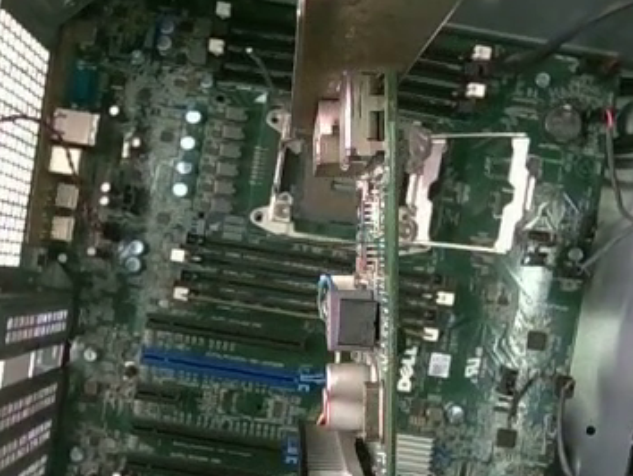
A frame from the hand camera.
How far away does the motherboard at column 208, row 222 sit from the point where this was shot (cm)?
40.0 cm.
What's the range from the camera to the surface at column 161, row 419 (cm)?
39.3 cm.
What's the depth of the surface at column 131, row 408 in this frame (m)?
0.394 m.
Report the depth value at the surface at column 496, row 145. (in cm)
40.8 cm.
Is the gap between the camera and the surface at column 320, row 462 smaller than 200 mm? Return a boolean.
True
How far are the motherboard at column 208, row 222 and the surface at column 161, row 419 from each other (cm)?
11.6 cm.
